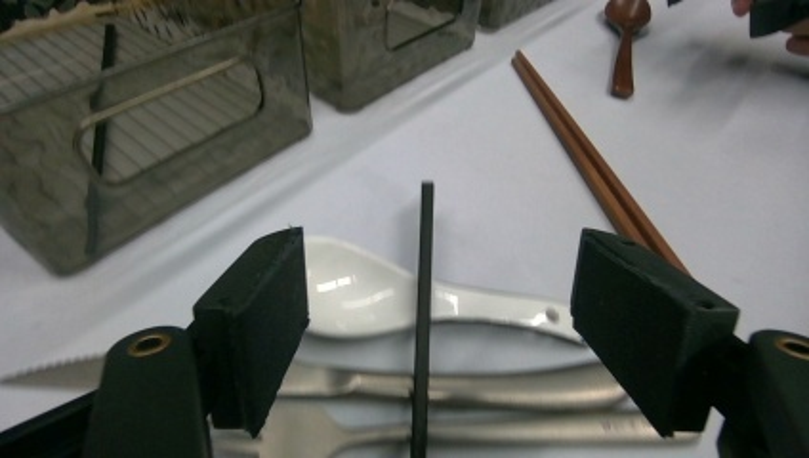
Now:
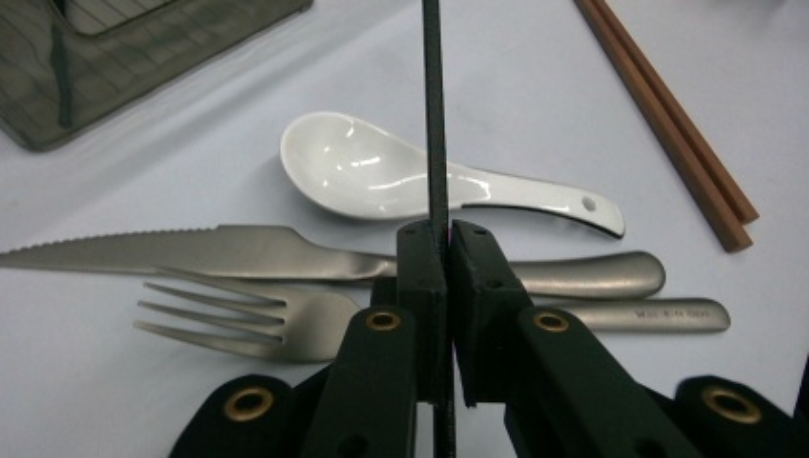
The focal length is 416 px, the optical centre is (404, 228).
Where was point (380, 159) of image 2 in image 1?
[357, 279]
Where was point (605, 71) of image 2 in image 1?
[574, 181]
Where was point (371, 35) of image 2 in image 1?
[360, 158]
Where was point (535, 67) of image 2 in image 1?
[508, 181]
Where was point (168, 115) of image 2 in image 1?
[178, 238]
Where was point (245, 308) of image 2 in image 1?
hidden
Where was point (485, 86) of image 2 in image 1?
[461, 201]
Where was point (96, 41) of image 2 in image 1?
[123, 185]
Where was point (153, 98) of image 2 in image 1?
[167, 223]
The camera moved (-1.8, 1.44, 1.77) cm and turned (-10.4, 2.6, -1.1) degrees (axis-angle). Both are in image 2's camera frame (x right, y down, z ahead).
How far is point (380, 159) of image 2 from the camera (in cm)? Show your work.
Same point in image 1: (357, 279)
Lens distortion: small
With the camera's turn undone = (357, 279) rotated by (10.4, -2.6, 1.1) degrees = (338, 202)
Disparity in y = 202 − 159 = 43 px
Pixels from centre = 202 − 228 = -26 px
Depth = (focal length × move down − pixels from centre × move ahead) / disparity = (416 × 1.44 − (-26) × 1.77) / 43 = (599.04 − (-46.02)) / 43 = 645.06 / 43 = 15.0 cm
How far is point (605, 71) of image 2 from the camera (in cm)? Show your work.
Same point in image 1: (574, 181)
Lens distortion: small
With the camera's turn undone = (574, 181) rotated by (10.4, -2.6, 1.1) degrees = (560, 107)
Disparity in x = 560 − 605 = -45 px
Pixels from centre = 560 − 404 = 156 px
Depth = (focal length × move right − pixels from centre × move ahead) / disparity = (416 × (-1.8) − 156 × 1.77) / (-45) = (-748.8 − 276.12) / (-45) = -1024.92 / (-45) = 22.8 cm
